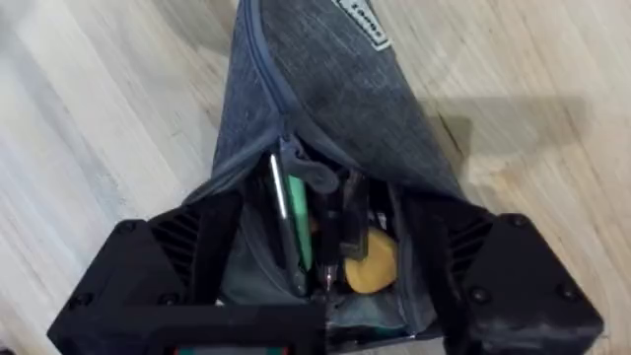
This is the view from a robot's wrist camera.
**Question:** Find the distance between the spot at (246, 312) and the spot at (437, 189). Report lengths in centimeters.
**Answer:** 11.6

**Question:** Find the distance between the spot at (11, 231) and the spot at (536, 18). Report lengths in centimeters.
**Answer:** 41.8

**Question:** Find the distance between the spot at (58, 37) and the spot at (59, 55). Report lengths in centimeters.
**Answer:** 1.2

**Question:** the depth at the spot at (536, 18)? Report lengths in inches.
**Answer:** 8.4

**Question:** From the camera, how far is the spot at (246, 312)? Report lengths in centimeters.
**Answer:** 10.4

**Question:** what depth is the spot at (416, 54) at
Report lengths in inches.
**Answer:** 9.0

